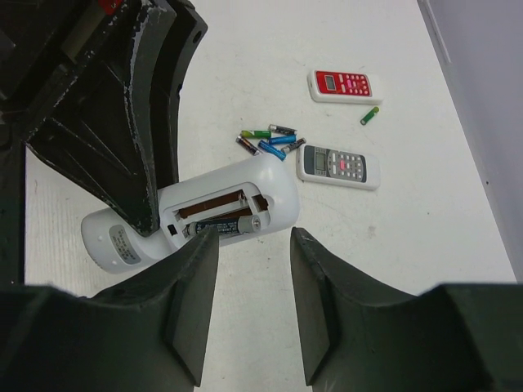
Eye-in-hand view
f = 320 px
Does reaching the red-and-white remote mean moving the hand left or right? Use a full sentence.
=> With respect to the fingers, the red-and-white remote is located on the right.
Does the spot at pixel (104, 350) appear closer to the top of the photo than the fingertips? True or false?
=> False.
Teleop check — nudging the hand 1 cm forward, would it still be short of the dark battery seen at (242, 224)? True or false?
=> True
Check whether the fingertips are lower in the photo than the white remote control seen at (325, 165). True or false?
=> True.
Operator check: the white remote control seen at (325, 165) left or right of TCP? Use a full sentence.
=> The white remote control seen at (325, 165) is positioned to the gripper's right.
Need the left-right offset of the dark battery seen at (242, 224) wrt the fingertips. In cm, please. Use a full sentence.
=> The left/right gap between the gripper fingers and the dark battery seen at (242, 224) measures 0.7 cm to the left.
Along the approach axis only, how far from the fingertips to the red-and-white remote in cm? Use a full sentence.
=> The forward distance from the fingertips along the approach axis to the red-and-white remote is 38.4 cm.
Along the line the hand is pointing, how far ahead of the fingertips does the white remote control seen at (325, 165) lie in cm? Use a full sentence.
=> Projected onto the approach axis, the distance from the fingertips to the white remote control seen at (325, 165) comes to 25.2 cm.
